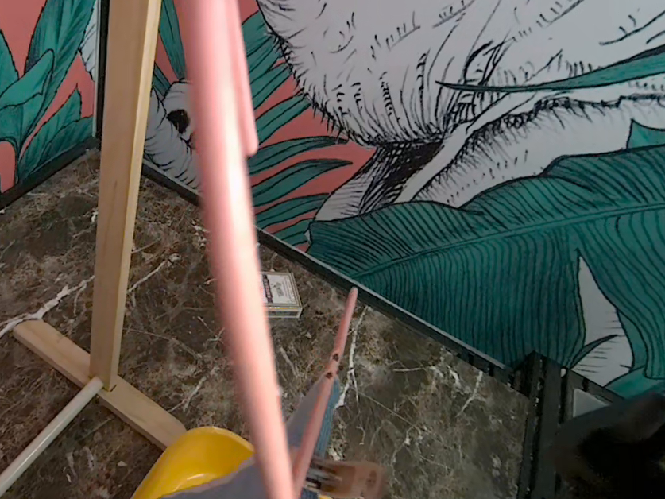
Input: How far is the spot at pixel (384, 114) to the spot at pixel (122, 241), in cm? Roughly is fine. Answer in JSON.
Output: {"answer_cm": 42}
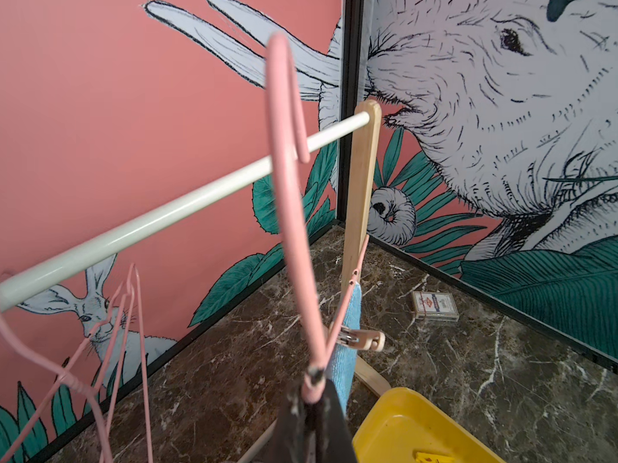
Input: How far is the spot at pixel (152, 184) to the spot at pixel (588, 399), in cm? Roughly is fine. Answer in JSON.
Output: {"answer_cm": 83}
